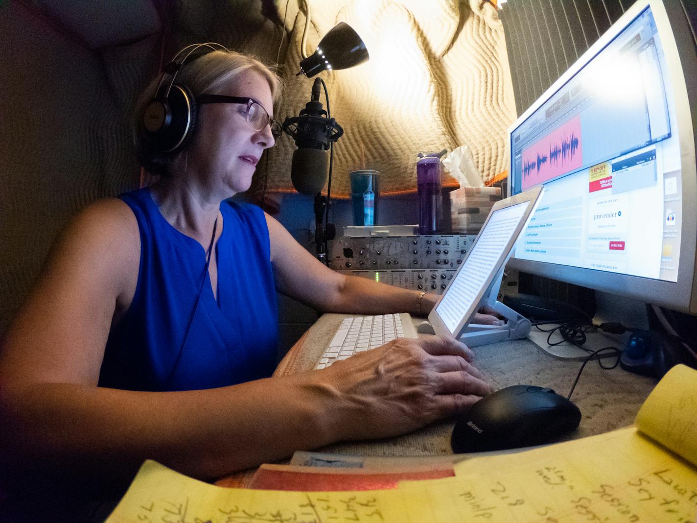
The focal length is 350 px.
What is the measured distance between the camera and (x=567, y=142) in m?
0.69

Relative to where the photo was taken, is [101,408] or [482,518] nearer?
[482,518]

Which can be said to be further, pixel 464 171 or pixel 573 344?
pixel 464 171

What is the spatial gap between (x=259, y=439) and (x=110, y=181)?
71.0 inches

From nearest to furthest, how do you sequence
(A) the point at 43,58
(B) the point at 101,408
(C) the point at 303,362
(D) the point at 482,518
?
(D) the point at 482,518 < (B) the point at 101,408 < (C) the point at 303,362 < (A) the point at 43,58

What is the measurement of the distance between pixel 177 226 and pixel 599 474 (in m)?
0.85

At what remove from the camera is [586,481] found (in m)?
0.25

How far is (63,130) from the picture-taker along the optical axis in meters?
1.54

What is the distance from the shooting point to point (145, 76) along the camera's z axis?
1.69 m

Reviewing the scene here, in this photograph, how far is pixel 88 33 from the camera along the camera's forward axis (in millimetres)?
1522

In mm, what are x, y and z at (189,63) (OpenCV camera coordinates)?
(-407, -507, 896)

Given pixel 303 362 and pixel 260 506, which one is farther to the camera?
pixel 303 362

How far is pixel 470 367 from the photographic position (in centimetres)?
46

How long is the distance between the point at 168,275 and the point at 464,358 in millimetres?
596

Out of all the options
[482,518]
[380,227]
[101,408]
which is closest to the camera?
[482,518]

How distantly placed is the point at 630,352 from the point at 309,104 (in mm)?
1078

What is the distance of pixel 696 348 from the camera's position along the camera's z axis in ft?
1.82

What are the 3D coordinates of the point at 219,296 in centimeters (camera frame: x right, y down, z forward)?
(-30, 8, 80)

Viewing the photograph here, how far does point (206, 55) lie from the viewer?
0.90 metres

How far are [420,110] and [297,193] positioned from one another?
2.11 feet

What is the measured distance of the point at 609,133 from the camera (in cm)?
57

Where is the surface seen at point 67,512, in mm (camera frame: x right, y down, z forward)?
(-446, 399, 554)

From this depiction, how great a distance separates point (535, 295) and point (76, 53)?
84.5 inches
